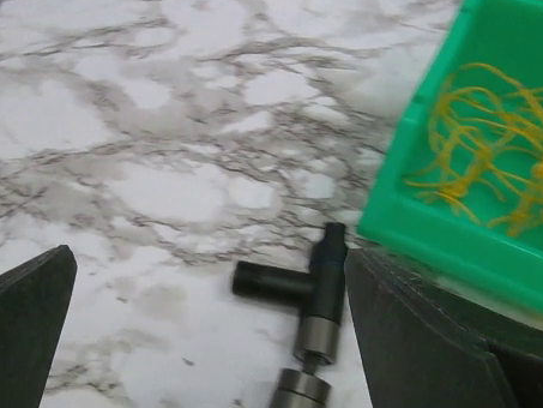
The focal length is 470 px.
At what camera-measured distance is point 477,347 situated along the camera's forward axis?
8.0cm

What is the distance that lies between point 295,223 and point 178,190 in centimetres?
8.1

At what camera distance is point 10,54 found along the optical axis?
385 millimetres

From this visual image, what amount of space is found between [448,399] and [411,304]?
0.022 m

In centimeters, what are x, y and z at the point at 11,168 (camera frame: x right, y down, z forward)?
(-18.3, -2.5, 31.6)

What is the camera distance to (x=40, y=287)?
0.119m

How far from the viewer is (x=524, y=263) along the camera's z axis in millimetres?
242

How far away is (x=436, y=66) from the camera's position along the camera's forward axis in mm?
266

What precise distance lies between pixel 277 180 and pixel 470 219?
12.3 centimetres

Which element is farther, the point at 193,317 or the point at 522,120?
the point at 522,120

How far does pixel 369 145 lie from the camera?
0.338 metres

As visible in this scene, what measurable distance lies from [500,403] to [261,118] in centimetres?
29.7

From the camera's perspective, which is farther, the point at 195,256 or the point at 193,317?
the point at 195,256

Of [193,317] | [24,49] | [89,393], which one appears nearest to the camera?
[89,393]

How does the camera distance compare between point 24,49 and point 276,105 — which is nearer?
point 276,105

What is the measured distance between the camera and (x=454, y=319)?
0.092 m

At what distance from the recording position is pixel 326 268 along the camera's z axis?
0.256 meters

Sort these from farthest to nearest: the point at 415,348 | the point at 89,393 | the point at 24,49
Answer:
the point at 24,49 → the point at 89,393 → the point at 415,348

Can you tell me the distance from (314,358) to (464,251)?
0.095 m

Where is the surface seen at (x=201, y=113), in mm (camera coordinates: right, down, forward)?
(-53, -68, 351)

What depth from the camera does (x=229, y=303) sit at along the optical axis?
26.7 cm

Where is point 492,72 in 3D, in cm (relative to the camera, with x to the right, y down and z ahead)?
(15.1, -9.0, 33.4)

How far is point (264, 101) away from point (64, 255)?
247 millimetres
